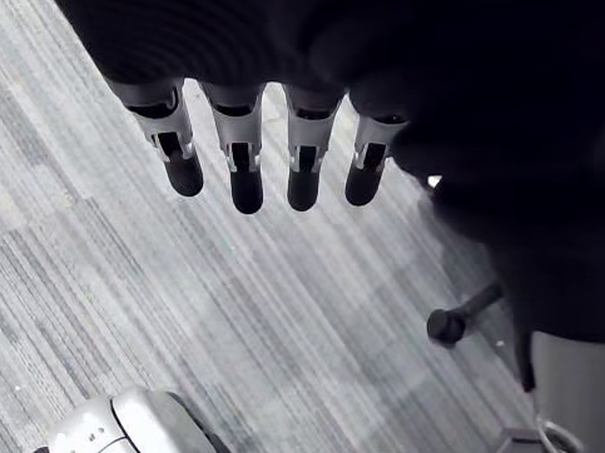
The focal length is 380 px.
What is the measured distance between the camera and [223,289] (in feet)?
1.967

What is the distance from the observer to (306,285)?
64.4 centimetres

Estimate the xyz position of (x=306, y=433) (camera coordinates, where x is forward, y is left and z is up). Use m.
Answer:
(0.561, -0.005, -0.319)

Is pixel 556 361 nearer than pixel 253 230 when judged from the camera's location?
Yes

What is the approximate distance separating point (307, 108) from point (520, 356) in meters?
0.098

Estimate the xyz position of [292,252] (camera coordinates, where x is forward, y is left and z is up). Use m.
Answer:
(0.658, 0.017, -0.046)

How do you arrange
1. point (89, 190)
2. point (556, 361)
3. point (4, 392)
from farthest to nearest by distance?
point (89, 190), point (4, 392), point (556, 361)

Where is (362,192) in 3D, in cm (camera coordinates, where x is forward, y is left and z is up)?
(17.2, -2.7, 1.5)

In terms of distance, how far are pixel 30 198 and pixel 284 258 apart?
0.377 m

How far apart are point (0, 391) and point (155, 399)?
338mm

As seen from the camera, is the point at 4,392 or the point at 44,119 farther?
the point at 44,119

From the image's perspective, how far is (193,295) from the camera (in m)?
0.583

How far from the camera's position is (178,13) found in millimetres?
66

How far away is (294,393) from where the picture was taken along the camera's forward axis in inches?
22.71

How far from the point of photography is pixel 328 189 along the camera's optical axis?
726 mm

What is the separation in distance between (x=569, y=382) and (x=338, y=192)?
0.676m

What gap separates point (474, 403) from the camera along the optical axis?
2.177 ft

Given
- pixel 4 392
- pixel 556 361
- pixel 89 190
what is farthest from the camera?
pixel 89 190

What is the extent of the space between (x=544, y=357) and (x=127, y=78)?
0.336 feet

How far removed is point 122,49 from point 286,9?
0.128 ft

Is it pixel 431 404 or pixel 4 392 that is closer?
pixel 4 392

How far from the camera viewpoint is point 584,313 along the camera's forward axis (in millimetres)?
54

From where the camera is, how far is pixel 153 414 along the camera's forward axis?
25.6cm
